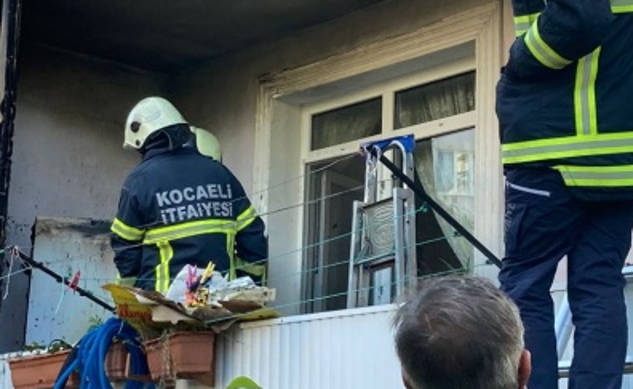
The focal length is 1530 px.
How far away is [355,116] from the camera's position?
862 cm

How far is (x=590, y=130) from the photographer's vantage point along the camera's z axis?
426 centimetres

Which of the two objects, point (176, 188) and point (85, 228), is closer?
point (176, 188)

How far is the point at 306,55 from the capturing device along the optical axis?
28.3ft

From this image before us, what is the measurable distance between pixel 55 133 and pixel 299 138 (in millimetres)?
1573

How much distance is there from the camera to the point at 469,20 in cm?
756

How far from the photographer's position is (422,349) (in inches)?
99.1

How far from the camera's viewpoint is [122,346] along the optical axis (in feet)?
21.6

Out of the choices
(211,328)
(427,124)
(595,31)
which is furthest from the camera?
(427,124)

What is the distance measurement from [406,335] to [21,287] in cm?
660

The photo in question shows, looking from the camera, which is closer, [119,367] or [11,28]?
[119,367]

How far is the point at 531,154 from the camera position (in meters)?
4.31

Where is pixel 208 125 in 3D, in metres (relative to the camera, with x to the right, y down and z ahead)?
(-0.66, -0.42, 9.28)

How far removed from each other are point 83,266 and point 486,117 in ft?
8.99

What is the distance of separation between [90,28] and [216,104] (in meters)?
0.89

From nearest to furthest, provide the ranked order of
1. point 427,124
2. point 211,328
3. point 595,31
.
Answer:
point 595,31
point 211,328
point 427,124

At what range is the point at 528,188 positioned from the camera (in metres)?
4.32

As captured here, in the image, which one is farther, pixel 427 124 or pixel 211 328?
pixel 427 124

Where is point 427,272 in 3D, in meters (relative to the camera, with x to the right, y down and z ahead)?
(0.56, 0.39, 7.64)

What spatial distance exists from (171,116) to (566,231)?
11.9ft

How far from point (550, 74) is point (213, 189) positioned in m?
3.19

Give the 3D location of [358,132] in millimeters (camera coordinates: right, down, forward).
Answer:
(237, -349, 8548)

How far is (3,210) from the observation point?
8.23m
